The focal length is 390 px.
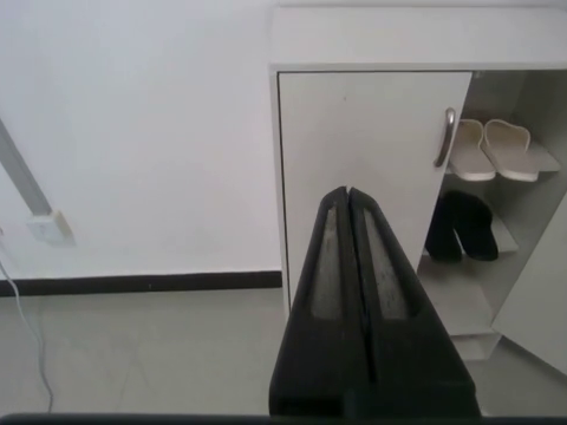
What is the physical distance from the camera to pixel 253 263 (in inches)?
49.30

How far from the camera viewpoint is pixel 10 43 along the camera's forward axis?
82.8cm

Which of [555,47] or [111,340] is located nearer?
[555,47]

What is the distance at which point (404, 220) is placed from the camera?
0.706 m

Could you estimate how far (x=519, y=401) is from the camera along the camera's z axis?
3.310 ft

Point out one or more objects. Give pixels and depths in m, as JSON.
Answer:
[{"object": "white cabinet", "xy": [460, 36], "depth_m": 0.600}]

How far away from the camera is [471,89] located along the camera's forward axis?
86.7 centimetres

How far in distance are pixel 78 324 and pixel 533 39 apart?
137.8 centimetres

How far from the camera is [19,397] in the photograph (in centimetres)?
109.9

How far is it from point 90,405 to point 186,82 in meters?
0.845

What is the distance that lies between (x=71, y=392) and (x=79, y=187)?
0.563 m

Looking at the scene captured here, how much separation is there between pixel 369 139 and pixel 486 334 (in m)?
0.785

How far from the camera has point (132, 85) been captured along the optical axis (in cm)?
88.0

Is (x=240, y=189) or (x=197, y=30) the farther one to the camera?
(x=240, y=189)

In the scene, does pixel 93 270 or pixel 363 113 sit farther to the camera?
pixel 93 270

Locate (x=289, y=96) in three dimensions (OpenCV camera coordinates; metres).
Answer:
(0.010, -0.160, 0.535)

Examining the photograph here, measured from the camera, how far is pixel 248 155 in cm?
99.0

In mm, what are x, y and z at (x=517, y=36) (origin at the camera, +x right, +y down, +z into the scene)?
(383, -289, 600)
